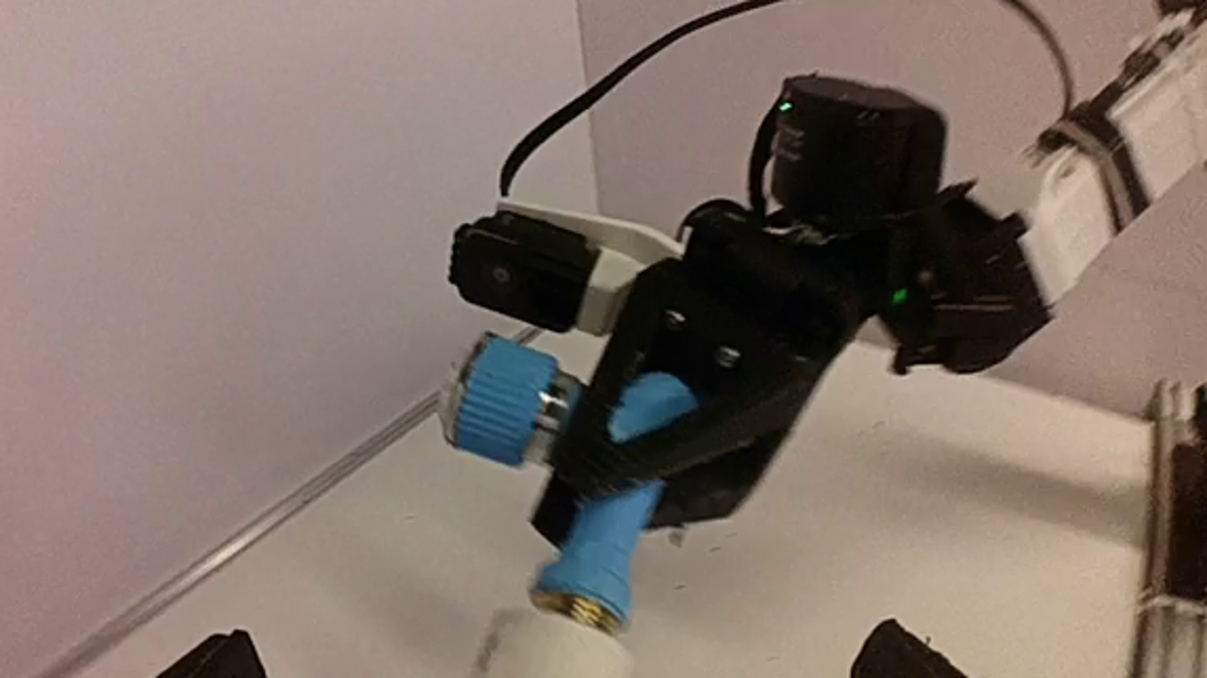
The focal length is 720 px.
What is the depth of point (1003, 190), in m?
0.28
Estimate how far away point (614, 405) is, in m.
0.20
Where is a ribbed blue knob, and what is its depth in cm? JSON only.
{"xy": [508, 380], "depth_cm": 20.0}
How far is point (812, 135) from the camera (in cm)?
25.2
